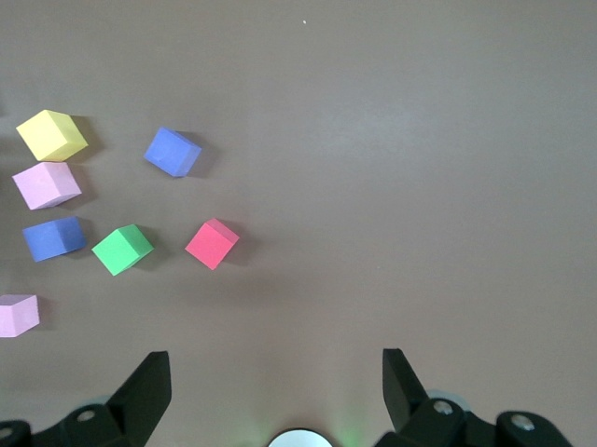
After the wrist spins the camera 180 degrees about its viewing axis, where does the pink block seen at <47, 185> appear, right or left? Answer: Right.
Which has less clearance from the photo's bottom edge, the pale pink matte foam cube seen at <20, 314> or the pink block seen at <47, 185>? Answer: The pale pink matte foam cube.
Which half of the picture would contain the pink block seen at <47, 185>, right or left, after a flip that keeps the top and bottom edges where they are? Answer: Right.
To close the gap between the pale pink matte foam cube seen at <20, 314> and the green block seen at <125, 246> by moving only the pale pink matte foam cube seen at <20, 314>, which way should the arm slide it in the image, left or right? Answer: Right.
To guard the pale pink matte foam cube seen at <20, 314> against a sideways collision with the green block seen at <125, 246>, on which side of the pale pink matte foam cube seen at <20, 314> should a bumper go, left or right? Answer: Right.
